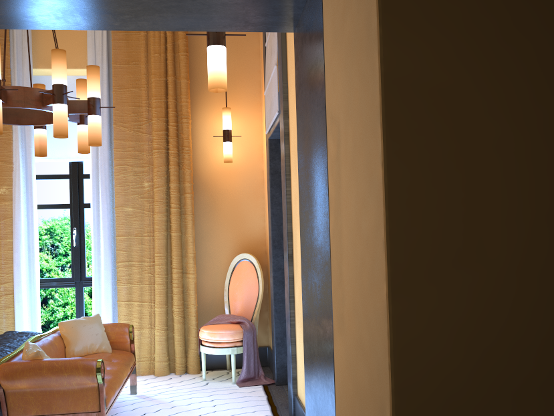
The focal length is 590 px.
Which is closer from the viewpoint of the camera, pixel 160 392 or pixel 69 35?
pixel 160 392

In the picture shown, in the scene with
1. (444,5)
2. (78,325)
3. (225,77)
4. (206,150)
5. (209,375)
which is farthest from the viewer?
(206,150)

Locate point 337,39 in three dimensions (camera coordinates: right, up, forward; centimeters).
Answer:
(16, 45, 160)

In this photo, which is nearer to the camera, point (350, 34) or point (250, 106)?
point (350, 34)

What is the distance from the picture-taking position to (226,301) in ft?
19.0

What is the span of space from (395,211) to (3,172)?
17.1 feet

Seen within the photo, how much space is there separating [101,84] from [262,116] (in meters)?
1.60

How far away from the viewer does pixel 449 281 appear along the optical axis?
1.22 m

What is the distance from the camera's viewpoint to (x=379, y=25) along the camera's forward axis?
48.3 inches

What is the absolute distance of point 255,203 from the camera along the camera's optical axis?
19.7 ft

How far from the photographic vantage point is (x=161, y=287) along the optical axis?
18.5ft

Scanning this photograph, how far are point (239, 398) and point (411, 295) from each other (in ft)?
12.5

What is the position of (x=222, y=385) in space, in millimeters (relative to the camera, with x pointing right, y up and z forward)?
(-481, -1558, 5163)

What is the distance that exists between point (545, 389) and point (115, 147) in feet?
16.6

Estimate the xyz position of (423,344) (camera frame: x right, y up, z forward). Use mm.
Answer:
(300, -280, 1203)

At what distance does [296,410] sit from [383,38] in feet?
10.8

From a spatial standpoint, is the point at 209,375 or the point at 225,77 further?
the point at 209,375

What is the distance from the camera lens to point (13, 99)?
12.0 ft

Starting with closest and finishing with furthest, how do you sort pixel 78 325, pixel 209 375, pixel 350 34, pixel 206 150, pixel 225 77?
pixel 350 34 → pixel 225 77 → pixel 78 325 → pixel 209 375 → pixel 206 150

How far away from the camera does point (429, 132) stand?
4.02ft

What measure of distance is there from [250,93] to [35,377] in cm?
357

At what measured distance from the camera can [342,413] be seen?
164 cm

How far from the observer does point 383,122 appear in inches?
48.0
